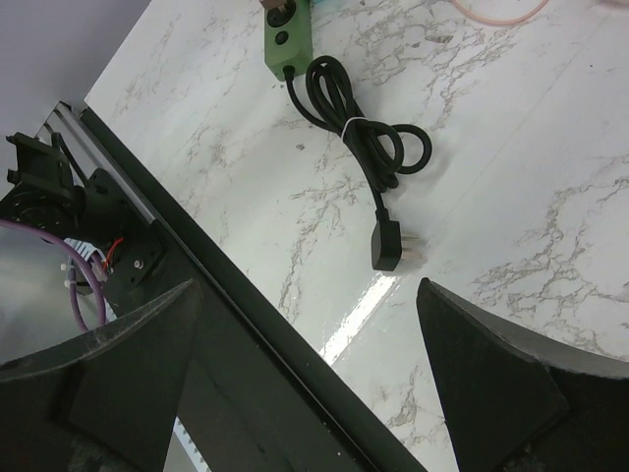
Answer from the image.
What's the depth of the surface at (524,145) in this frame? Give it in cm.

It's roughly 30.5 cm from the lens.

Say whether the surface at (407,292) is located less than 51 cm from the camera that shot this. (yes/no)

Yes

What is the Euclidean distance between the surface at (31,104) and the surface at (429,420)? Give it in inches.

29.1 in

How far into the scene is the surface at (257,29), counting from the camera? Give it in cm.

47.7 cm.

